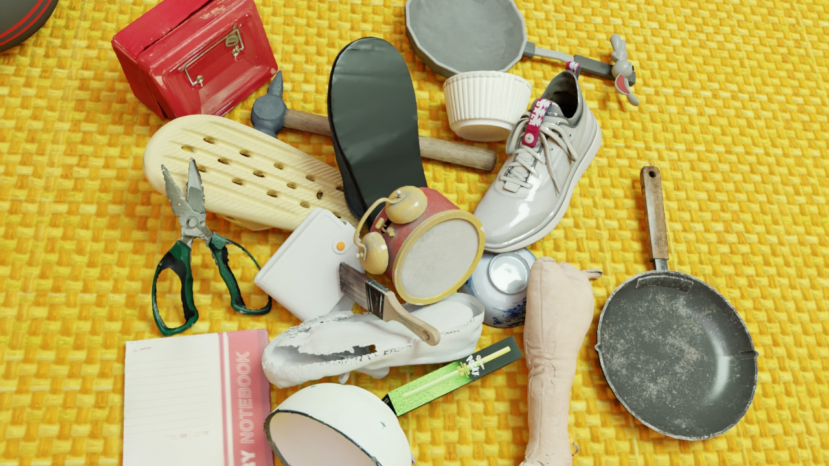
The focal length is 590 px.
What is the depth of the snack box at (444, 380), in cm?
65.0
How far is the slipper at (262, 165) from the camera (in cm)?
70.4
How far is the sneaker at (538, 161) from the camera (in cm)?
72.8
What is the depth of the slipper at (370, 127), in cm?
69.9
